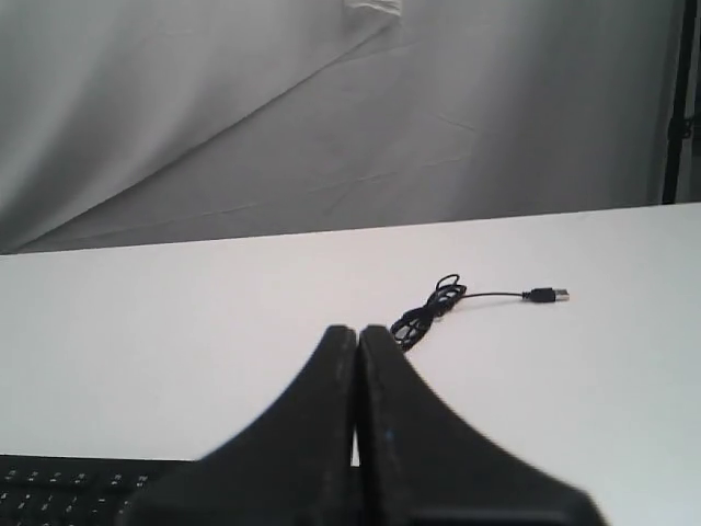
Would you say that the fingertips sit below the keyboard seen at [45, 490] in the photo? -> No.
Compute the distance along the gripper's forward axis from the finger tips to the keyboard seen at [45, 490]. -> 18.7 cm forward.
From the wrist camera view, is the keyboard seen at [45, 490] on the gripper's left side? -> Yes
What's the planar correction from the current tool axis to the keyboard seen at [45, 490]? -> 20.4 cm left, 21.2 cm down.
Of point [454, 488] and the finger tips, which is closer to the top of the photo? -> The finger tips.
